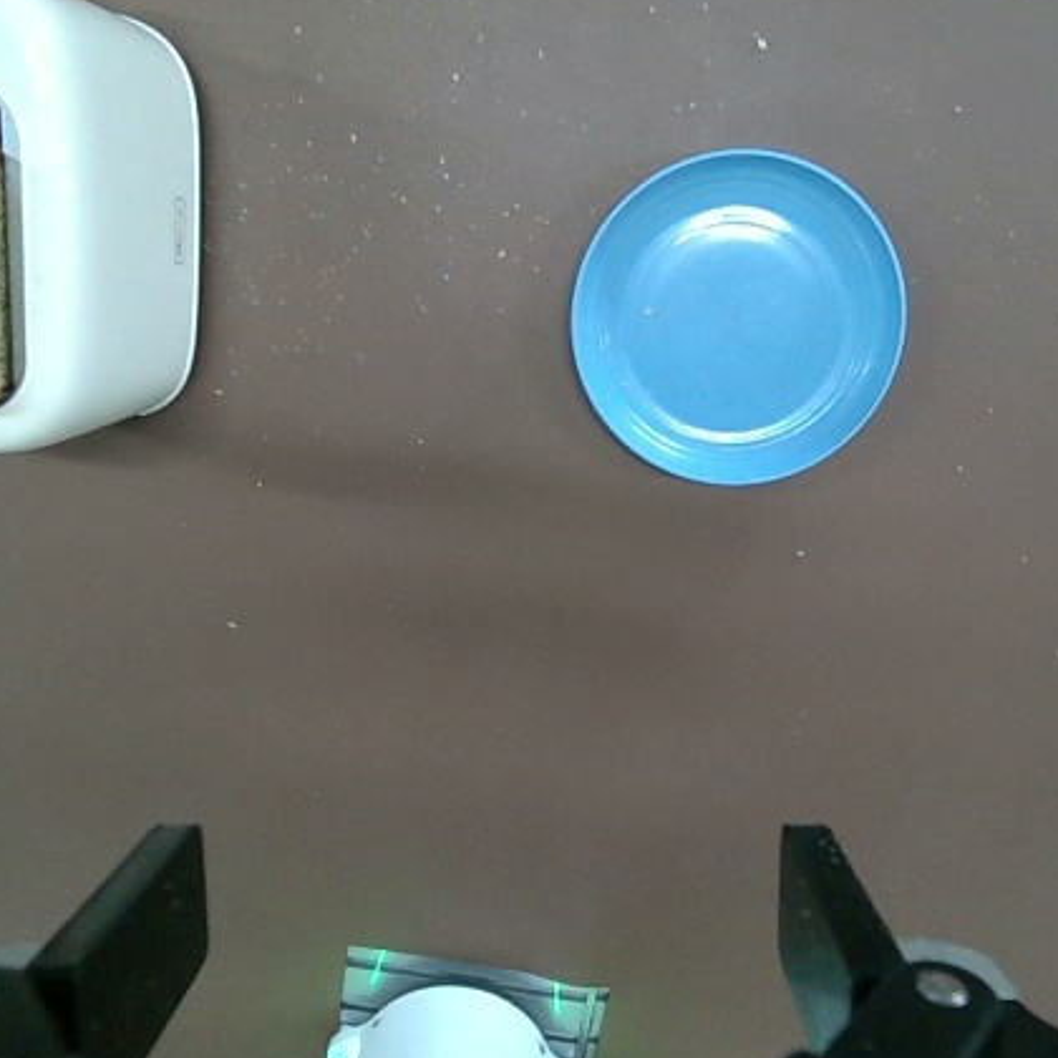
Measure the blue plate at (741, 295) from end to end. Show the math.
Real size ≈ 19.7 cm
Edges: (587, 393), (889, 242)
Size in the image = √((889 − 587)² + (393 − 242)²) = 338 px
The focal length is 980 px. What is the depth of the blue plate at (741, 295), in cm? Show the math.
Distance = focal length × real size / size in the image = 980 × 19.7 / 338 = 57.1 cm
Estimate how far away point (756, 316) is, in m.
0.592
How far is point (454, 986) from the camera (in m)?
0.708
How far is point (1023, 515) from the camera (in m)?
0.628
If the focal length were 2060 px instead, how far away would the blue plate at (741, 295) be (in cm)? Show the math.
Distance = focal length × real size / size in the image = 2060 × 19.7 / 338 = 120.1 cm
